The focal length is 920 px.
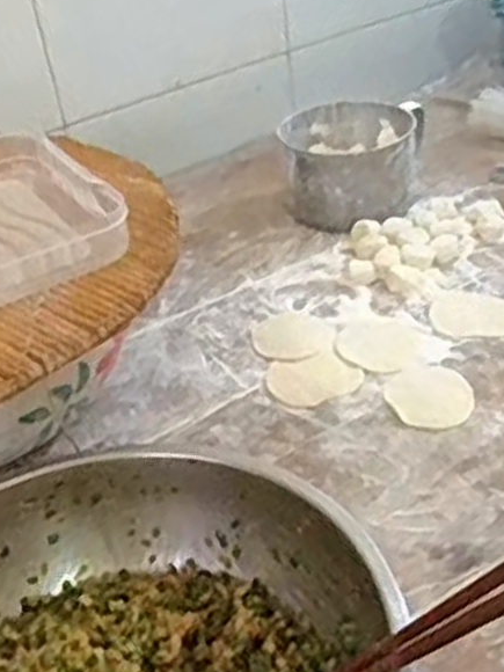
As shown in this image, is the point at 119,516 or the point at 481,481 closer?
the point at 119,516

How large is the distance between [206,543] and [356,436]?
0.17 meters

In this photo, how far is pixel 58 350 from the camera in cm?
58.6

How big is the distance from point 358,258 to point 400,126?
7.40 inches

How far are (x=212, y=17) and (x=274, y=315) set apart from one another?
525 millimetres

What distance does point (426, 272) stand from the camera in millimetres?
862

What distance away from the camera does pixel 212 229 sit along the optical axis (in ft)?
3.22

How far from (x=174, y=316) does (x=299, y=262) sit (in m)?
0.14

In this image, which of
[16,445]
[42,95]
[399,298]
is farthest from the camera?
[42,95]

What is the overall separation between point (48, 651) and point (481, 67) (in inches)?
38.15

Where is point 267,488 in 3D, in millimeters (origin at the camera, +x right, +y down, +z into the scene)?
(9, 91, 555)

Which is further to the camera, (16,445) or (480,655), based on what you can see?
(16,445)

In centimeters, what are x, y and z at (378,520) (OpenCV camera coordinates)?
(8.7, 12.7, 64.0)

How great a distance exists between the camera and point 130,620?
55.3cm

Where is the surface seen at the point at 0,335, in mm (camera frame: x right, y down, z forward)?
(-165, -1, 604)

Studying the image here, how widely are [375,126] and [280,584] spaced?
22.80 inches

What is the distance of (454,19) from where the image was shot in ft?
3.96

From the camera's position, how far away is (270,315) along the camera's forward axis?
2.764 feet

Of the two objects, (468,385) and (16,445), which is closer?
(16,445)

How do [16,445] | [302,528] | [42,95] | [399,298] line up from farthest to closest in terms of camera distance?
[42,95]
[399,298]
[16,445]
[302,528]

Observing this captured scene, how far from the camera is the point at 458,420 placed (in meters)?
0.72

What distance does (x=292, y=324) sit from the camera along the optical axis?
0.83 m

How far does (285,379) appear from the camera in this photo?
77.1cm
